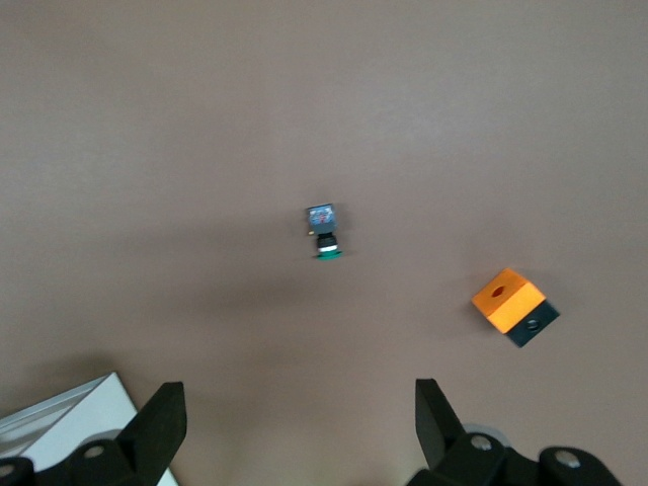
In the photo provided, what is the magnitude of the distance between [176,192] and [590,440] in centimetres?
76.8

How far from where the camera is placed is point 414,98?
1.768ft

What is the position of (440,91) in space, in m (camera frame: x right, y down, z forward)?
(0.157, -0.210, 0.535)

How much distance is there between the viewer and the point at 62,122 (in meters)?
0.570

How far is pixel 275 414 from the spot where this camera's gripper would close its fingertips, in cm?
54.3

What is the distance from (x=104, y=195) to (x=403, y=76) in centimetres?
47.1

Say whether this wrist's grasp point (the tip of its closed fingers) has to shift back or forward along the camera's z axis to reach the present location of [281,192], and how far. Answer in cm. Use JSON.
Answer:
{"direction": "forward", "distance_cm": 41.2}

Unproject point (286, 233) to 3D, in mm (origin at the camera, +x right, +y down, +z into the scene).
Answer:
(-60, -17, 588)

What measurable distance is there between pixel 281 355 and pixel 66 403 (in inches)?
13.05

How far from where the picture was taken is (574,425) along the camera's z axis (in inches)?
24.77

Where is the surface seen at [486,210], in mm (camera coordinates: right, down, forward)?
(232, -50, 566)

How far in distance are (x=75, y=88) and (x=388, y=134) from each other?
0.454 meters

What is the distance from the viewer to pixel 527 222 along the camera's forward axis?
0.566m

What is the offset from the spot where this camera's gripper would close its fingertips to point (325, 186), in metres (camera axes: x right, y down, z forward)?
(0.010, -0.144, 0.408)

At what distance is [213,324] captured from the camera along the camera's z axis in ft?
2.047

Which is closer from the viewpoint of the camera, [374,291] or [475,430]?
[374,291]

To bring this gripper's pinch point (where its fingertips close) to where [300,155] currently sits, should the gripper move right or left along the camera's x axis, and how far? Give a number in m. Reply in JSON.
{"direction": "left", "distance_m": 0.027}

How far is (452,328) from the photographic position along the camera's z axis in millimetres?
606

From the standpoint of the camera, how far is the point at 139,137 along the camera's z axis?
1.868 feet

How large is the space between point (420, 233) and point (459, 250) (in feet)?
0.207

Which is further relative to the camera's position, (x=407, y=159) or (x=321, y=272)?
(x=321, y=272)

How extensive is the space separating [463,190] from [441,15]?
0.772 ft

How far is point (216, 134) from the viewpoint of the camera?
1.846 ft

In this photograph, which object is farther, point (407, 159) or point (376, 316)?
point (376, 316)

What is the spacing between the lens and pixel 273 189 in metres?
0.576
